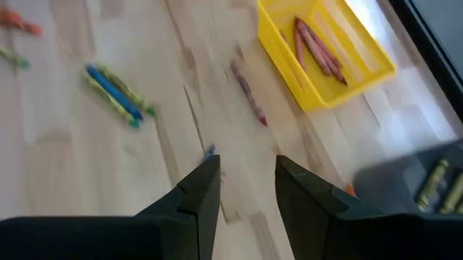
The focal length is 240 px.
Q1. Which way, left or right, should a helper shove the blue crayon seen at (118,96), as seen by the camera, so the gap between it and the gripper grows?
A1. Left.

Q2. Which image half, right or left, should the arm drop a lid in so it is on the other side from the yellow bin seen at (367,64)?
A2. Left.

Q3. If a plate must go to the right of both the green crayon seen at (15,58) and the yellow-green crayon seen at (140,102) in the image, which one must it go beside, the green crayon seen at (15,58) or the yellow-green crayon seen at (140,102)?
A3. The yellow-green crayon.

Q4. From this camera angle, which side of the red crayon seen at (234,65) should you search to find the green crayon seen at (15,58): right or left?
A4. Left.

